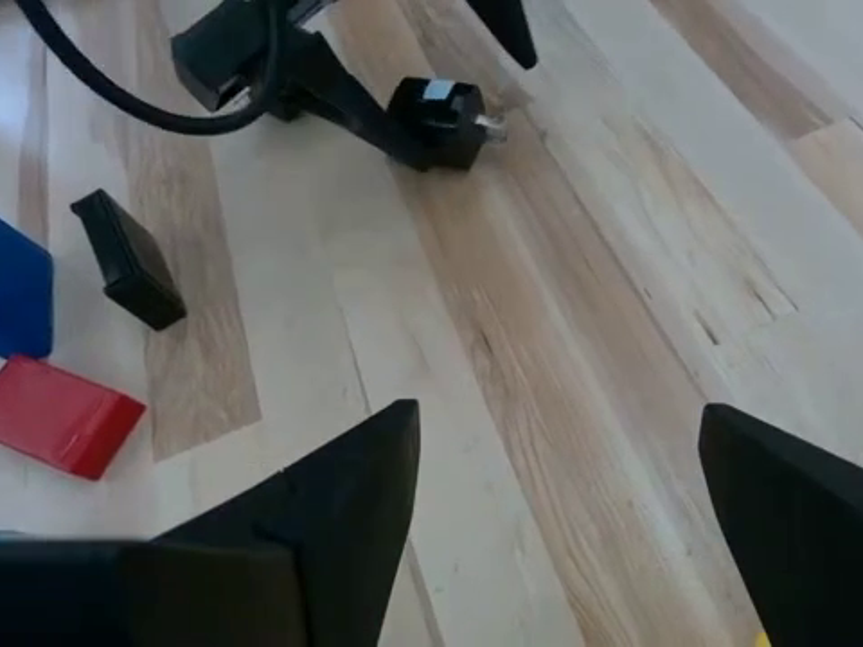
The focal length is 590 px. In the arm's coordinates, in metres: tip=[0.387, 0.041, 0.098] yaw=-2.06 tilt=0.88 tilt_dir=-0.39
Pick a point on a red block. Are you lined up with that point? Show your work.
Red block: at (45, 412)
Spot straight below the gripper: (578, 535)
Offset right in the image ≈ -0.210 m
Offset up in the image ≈ 0.048 m
Image right, in the arm's axes = (cos(yaw), sin(yaw)) = (cos(-2.06), sin(-2.06)) = (-0.470, -0.883)
Image up, in the arm's axes = (-sin(yaw), cos(yaw)) = (0.883, -0.470)
Move = offset right * image right + offset up * image up = -0.210 * (-0.470, -0.883) + 0.048 * (0.883, -0.470) = (0.141, 0.163) m
Target = tip + move = (0.387, 0.041) + (0.141, 0.163) = (0.528, 0.204) m
Length of the move = sqrt(0.141^2 + 0.163^2) = 0.216 m
Lined up (within 0.02 m)? 0.216 >= 0.02, so no
